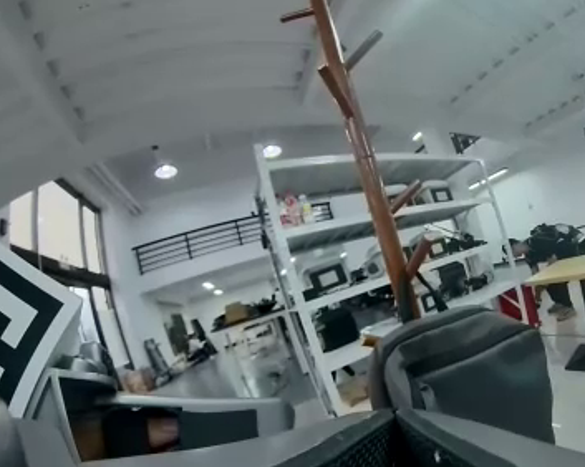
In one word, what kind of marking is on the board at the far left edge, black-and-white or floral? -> Black-and-white
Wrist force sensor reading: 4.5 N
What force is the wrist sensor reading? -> The wrist force sensor reads 4.5 N.
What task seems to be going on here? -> No clear task can be made out, but the camera is facing a wooden stand with a grey bag next to it.
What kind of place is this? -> A workshop or lab-like indoor space
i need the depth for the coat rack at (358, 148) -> approx. 0.39 meters
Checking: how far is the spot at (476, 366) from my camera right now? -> approx. 0.20 meters
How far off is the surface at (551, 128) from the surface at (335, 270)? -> approx. 4.57 meters
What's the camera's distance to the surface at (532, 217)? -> approx. 3.58 meters
